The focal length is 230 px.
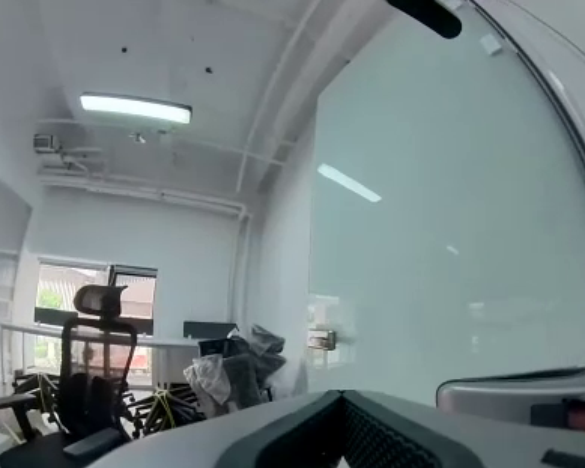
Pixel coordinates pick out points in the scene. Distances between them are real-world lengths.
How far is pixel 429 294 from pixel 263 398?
2.093 m

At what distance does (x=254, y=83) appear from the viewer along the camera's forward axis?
279.0 centimetres

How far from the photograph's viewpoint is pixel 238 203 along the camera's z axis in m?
4.009

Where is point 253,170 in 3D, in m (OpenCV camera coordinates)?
(-0.722, -1.158, 4.269)

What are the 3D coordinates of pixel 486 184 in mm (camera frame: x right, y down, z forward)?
(427, -135, 406)

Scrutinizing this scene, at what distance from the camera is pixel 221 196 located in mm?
4122

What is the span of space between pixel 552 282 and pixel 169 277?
13.950 feet

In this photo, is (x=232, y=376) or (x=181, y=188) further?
(x=181, y=188)

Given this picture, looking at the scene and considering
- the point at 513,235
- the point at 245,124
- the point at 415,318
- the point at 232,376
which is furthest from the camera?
the point at 245,124

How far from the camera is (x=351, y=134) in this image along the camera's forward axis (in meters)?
0.968

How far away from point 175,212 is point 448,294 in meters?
4.323

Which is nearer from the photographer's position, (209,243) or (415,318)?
(415,318)

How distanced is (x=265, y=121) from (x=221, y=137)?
85.4 centimetres

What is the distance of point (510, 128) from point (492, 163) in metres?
0.099

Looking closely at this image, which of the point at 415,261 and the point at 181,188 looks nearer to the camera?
the point at 415,261

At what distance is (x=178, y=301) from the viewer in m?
3.529

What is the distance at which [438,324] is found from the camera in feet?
1.402

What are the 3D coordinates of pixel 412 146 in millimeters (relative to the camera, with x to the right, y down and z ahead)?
(355, -284, 635)

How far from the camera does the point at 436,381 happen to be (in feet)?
1.252

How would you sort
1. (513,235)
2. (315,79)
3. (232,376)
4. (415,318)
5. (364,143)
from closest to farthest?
(513,235)
(415,318)
(364,143)
(232,376)
(315,79)

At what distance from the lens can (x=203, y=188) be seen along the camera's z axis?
411.5 cm

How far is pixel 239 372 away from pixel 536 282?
6.578ft

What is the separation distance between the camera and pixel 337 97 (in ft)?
3.893
